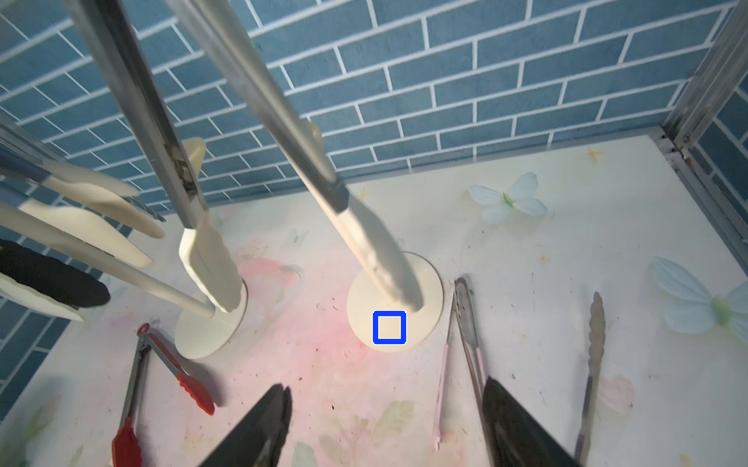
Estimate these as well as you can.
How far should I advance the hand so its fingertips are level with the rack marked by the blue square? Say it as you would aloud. twenty-one centimetres
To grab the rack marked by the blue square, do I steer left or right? right
